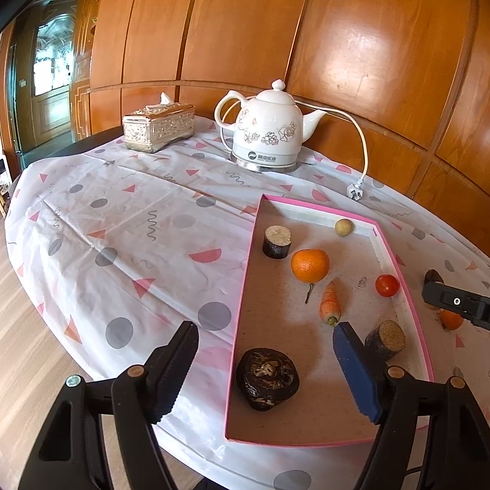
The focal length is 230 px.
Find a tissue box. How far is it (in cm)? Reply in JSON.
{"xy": [150, 128], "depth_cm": 41.7}
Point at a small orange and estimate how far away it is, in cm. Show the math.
Location: (309, 264)
Opposite edges: (290, 266), (329, 266)
Apparent size = 329 - 290 = 39 px
True size ≈ 4.1 cm
Depth = focal length * true size / apparent size = 230 * 4.1 / 39 = 24.2 cm
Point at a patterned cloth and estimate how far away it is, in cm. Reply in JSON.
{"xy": [125, 245], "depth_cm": 24.6}
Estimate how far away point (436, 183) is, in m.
0.423
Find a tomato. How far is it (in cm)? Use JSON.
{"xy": [387, 285], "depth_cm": 24.8}
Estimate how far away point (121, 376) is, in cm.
6.5
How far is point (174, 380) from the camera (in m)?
0.077
